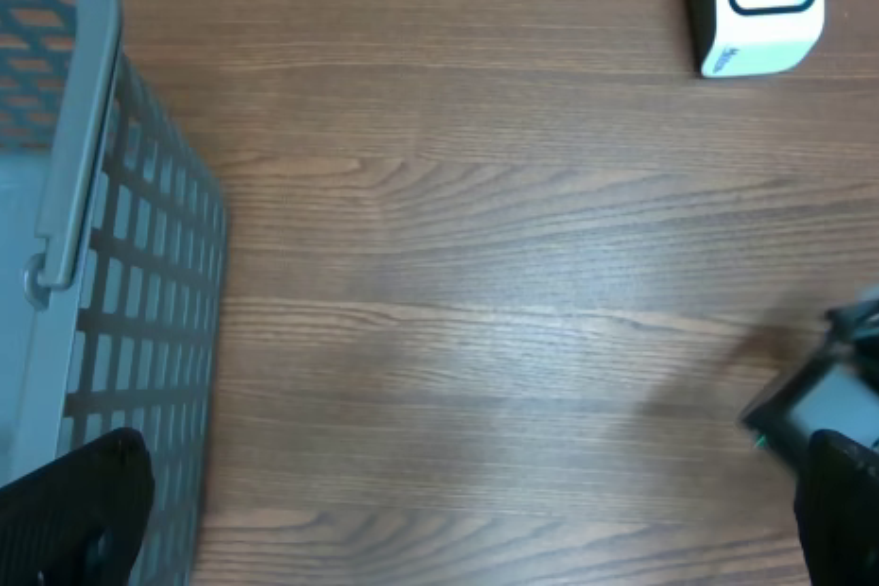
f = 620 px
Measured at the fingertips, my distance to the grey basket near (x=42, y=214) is 20.4cm.
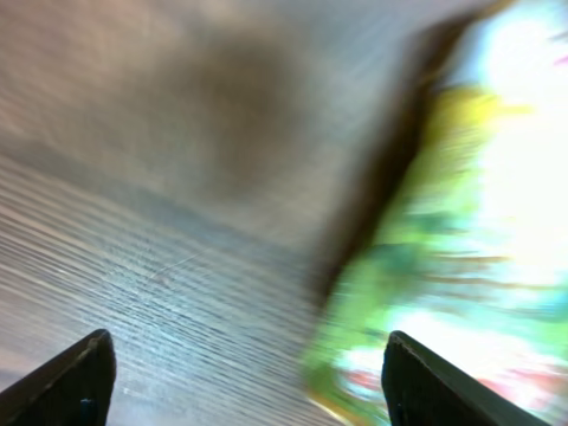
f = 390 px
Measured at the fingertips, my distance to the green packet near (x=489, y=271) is 10.3cm.
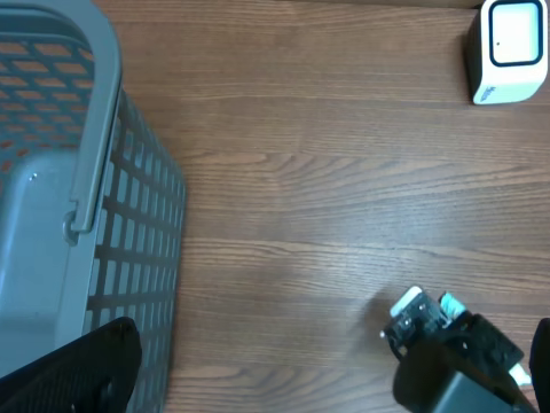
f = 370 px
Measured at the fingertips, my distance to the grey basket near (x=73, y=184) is 20.5cm.
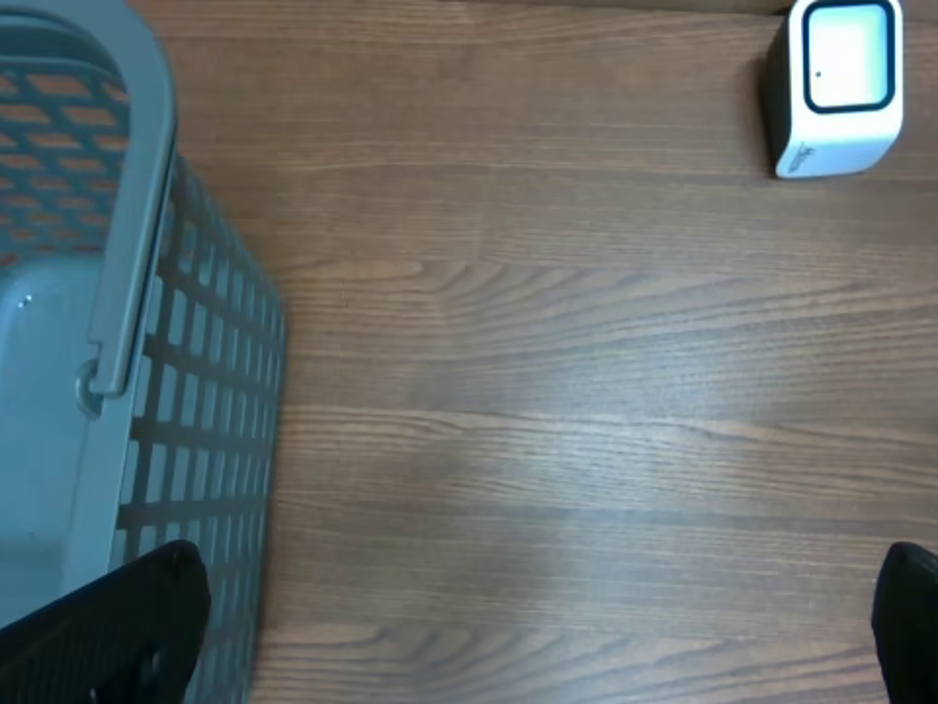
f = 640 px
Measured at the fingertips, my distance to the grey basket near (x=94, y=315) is 20.4cm.
